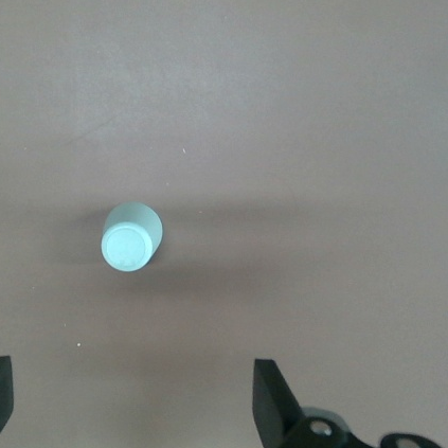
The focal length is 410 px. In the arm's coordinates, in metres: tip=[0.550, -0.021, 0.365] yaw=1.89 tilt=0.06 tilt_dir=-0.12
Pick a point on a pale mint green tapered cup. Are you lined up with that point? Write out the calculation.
Pale mint green tapered cup: pixel (132, 237)
Going straight down, the gripper lands at: (160, 219)
Offset right in the image ≈ -0.027 m
Offset up in the image ≈ -0.007 m
Image right, in the arm's axes = (cos(yaw), sin(yaw)) = (cos(1.89), sin(1.89)) = (-0.314, 0.949)
Image up, in the arm's axes = (-sin(yaw), cos(yaw)) = (-0.949, -0.314)
Move = offset right × image right + offset up × image up = -0.027 × (-0.314, 0.949) + (-0.007) × (-0.949, -0.314) = (0.015, -0.023) m
Target = tip + move = (0.550, -0.021) + (0.015, -0.023) = (0.565, -0.044) m
Length of the move = √(0.015² + (-0.023)²) = 0.027 m
Lined up (within 0.02 m)? 0.027 ≥ 0.02, so no
